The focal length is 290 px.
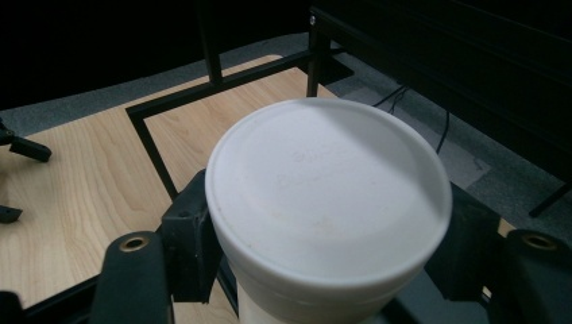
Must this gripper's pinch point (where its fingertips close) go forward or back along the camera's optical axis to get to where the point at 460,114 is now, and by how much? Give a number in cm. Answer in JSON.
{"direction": "forward", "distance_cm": 8.9}

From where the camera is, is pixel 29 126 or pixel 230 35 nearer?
pixel 29 126

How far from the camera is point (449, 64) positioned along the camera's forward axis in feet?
0.641

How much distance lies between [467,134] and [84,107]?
6.022ft

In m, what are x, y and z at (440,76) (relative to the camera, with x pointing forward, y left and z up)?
(0.203, -0.108, 0.060)

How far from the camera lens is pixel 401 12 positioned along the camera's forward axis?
0.210 metres

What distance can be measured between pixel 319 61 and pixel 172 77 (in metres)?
1.433

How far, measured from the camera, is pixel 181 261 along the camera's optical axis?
69 millimetres

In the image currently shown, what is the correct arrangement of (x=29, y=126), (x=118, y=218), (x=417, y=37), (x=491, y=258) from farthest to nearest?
(x=29, y=126)
(x=118, y=218)
(x=417, y=37)
(x=491, y=258)

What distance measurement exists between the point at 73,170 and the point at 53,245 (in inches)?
4.20

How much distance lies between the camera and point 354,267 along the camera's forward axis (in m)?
0.054

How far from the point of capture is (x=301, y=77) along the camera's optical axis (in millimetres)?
538

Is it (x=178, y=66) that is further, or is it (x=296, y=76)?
(x=178, y=66)

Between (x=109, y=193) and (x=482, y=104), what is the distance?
0.384 metres

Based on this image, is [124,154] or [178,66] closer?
[124,154]

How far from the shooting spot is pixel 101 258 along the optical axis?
29.9 centimetres

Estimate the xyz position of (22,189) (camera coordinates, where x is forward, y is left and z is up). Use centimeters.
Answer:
(35.3, 31.9, -3.2)

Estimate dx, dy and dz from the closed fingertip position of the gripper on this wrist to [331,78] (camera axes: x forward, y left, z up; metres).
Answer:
(1.592, -0.254, 0.493)

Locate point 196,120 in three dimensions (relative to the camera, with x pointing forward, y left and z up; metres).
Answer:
(0.448, 0.137, 0.064)

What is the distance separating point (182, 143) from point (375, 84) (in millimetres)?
1519

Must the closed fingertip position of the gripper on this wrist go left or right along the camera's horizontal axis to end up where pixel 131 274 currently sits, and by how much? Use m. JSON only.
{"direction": "left", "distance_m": 0.038}

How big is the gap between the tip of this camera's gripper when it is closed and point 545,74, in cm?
14.7

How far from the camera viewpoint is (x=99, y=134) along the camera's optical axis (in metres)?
0.422

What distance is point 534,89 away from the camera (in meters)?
0.162

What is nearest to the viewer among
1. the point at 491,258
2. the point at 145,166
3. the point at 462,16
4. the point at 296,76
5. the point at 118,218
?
the point at 491,258

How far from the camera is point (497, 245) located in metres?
0.066

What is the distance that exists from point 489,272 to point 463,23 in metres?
0.170
